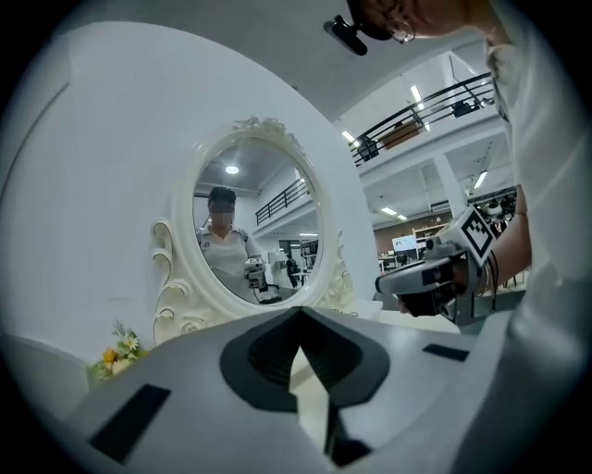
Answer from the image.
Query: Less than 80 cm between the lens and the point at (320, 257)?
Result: Yes.
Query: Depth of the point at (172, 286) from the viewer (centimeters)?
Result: 21 cm.
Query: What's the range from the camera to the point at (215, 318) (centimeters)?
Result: 25 cm.
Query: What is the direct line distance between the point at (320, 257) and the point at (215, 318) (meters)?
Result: 0.39 m.
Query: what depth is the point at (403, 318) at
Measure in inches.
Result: 17 in.
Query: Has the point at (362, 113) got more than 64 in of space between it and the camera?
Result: Yes.
